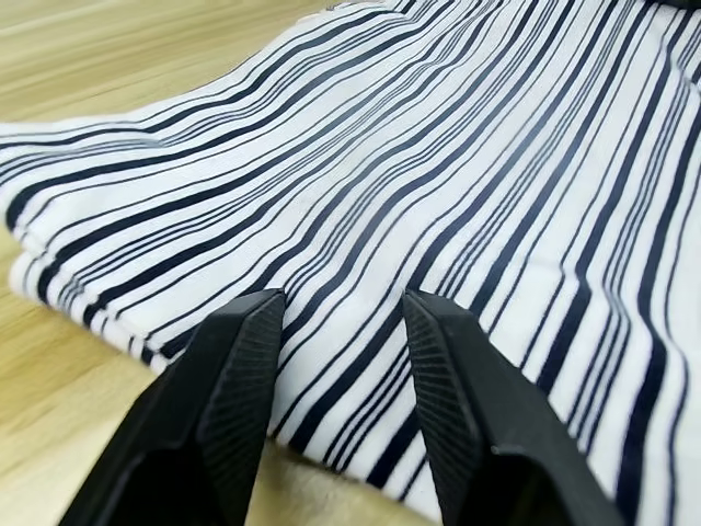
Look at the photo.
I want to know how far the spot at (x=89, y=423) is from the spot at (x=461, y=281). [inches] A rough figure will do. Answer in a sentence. distance from the spot at (x=89, y=423) to the spot at (x=461, y=281) is roughly 5 inches
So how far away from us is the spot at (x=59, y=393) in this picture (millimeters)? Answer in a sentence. The estimated depth of the spot at (x=59, y=393) from the camera is 94 millimeters.
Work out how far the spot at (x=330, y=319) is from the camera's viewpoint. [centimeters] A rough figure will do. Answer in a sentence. Looking through the camera, the spot at (x=330, y=319) is about 10 centimeters away.
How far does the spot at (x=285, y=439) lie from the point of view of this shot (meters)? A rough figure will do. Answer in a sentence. The camera sees the spot at (x=285, y=439) at a depth of 0.09 meters.
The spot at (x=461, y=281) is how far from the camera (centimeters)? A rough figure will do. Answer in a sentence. Relative to the camera, the spot at (x=461, y=281) sits at a depth of 11 centimeters.
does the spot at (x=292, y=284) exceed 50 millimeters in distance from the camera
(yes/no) Yes
